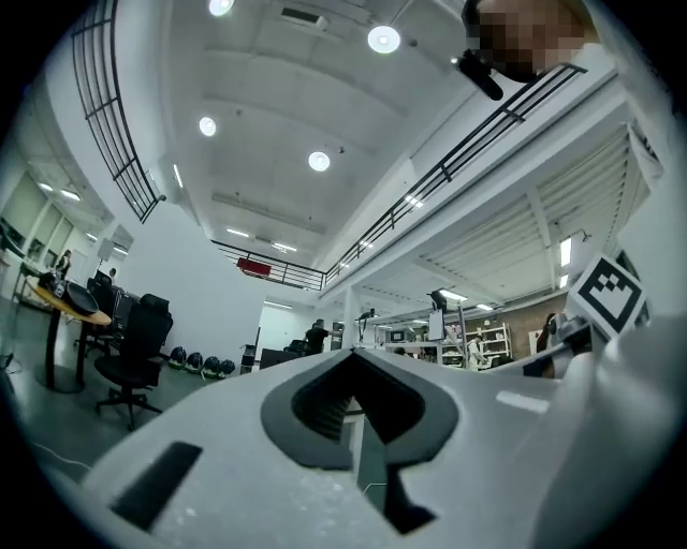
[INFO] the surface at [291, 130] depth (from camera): 3.37m
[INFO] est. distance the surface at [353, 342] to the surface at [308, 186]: 4.94m
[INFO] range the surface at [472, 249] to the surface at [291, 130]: 5.05m
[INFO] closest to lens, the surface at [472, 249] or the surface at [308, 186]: the surface at [472, 249]
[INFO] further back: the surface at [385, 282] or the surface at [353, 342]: the surface at [385, 282]
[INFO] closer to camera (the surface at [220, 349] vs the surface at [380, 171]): the surface at [220, 349]
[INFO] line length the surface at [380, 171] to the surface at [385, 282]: 2.83m
